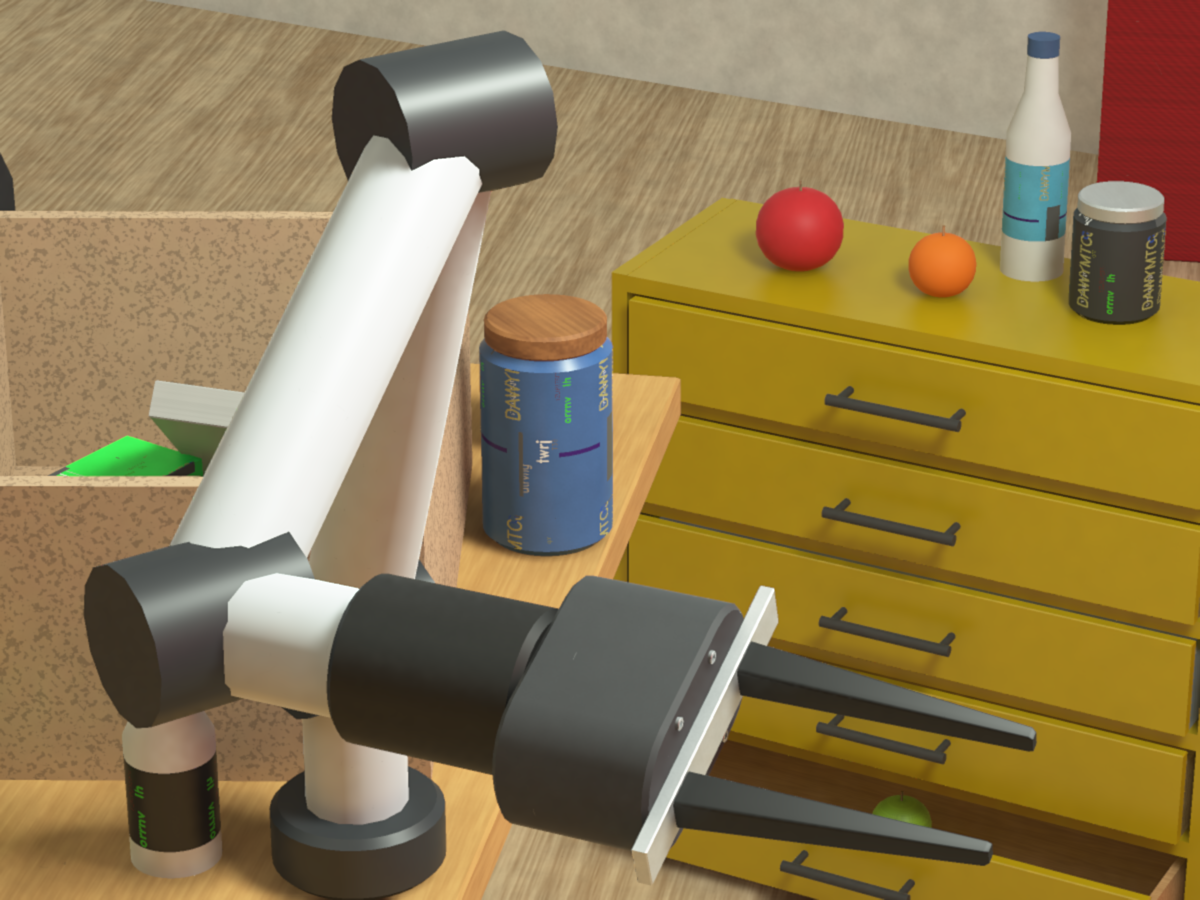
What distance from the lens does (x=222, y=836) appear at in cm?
165.9

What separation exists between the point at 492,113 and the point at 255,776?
0.48 m

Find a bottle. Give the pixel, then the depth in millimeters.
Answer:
(173, 797), 1604 millimeters

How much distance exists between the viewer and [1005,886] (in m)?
3.05

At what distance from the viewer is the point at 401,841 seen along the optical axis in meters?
1.59

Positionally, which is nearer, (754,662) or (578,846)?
(754,662)

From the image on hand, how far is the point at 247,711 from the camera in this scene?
1692 millimetres

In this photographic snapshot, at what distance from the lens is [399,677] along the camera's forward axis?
4.000 ft

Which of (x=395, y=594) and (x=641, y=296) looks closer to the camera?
(x=395, y=594)

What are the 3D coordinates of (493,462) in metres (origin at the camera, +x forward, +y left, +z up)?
(1.936, 0.063, -0.007)

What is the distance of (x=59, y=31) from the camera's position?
19.137ft

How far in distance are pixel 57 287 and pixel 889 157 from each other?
329.6 centimetres

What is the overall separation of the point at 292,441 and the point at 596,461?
64.9 centimetres

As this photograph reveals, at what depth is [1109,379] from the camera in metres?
2.90

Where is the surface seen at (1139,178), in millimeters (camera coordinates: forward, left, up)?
(4724, -780, 393)

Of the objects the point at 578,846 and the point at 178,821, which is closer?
the point at 178,821

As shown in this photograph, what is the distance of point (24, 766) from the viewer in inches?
67.26

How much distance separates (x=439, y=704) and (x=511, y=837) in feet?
6.92
